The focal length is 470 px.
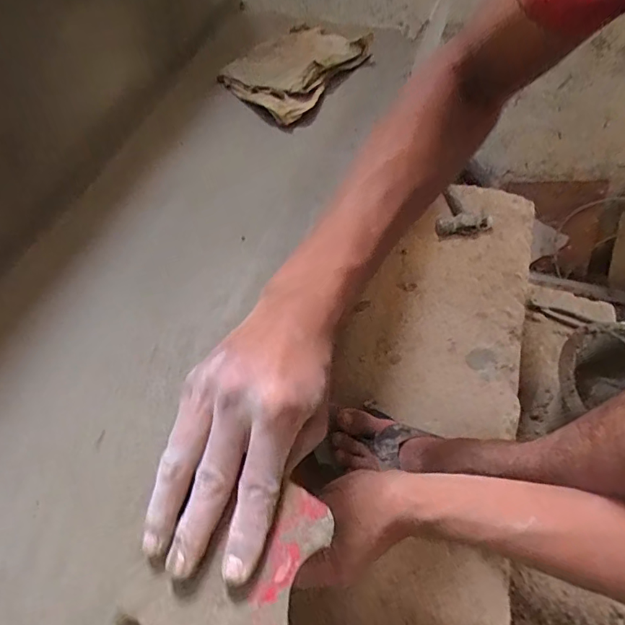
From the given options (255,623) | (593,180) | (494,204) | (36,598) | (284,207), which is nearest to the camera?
(255,623)

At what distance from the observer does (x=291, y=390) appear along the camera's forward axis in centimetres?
26.4

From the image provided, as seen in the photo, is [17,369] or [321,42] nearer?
[17,369]

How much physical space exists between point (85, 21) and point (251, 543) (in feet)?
2.09

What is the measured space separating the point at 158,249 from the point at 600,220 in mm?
1844

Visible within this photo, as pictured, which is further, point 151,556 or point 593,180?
point 593,180

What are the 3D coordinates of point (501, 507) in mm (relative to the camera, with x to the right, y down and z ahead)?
(143, 148, 358)

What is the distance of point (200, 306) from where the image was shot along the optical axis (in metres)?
0.43

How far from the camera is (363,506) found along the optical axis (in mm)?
371

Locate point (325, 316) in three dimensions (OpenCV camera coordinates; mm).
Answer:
(8, 3, 313)

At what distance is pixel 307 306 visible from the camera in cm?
31.5

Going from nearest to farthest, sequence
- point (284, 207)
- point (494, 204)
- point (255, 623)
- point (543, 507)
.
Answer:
point (255, 623) → point (543, 507) → point (284, 207) → point (494, 204)

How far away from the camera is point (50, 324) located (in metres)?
0.43

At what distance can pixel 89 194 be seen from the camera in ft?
1.67

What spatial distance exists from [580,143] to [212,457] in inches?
69.22

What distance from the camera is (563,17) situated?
0.30 metres

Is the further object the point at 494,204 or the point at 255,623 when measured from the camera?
the point at 494,204

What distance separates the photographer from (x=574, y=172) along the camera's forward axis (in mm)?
1681

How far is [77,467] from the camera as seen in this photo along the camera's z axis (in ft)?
1.16

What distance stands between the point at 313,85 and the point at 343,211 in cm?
32.7

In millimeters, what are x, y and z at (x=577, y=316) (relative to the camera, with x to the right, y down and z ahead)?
(586, 9, 1047)

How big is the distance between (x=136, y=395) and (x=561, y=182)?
1.78 m

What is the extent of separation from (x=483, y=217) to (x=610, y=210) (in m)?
1.26
